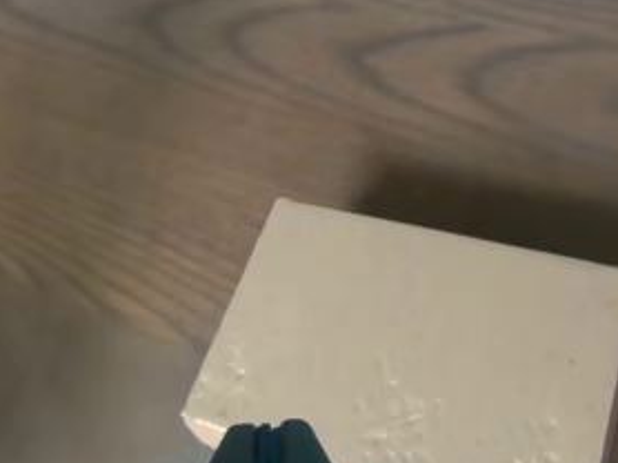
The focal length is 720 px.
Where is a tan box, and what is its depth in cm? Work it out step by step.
Location: (410, 335)
Endpoints: (212, 347), (609, 428)
Apparent span = √((609 − 212)² + (428 − 347)²) = 405 px
Actual span ≈ 20.4 cm
Depth = focal length × actual span / apparent span = 720 × 20.4 / 405 = 36.3 cm
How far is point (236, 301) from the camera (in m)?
0.412
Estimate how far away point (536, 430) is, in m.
0.338
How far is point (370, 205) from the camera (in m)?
0.512
